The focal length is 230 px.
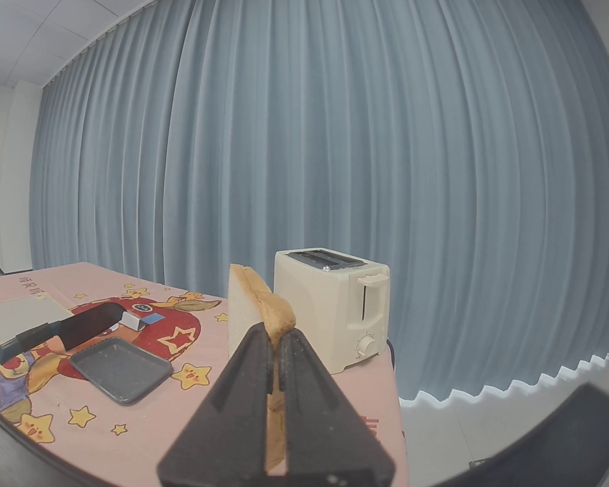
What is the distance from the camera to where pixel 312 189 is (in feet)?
3.279

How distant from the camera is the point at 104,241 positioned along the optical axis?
4.478 ft

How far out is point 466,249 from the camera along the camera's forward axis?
0.910 metres

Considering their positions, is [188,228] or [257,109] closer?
[257,109]

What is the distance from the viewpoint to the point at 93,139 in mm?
1273

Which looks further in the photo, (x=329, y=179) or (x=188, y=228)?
(x=188, y=228)

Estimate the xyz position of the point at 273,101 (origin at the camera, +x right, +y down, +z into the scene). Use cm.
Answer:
(-14.3, -69.1, 96.2)

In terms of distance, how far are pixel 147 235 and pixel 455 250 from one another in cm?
168.2

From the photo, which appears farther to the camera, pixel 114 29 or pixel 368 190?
pixel 114 29

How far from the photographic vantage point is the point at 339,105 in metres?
0.925

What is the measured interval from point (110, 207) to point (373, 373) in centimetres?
187.1

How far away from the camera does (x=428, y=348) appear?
3.320 ft

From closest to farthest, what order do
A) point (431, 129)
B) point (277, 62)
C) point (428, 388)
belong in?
point (431, 129) < point (277, 62) < point (428, 388)

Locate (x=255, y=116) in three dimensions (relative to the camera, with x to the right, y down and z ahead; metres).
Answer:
(-0.237, -0.634, 1.003)

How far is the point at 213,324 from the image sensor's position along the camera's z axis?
1.494ft

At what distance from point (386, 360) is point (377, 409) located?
0.111 metres

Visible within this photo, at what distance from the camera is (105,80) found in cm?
119.1

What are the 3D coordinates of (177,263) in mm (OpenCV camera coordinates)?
(-729, 134, 1196)

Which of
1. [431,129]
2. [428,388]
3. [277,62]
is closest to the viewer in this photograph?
[431,129]

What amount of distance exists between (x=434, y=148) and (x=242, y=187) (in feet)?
3.000

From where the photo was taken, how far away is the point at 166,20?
989mm

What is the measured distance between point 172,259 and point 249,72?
1146mm

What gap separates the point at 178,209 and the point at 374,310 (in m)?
1.183
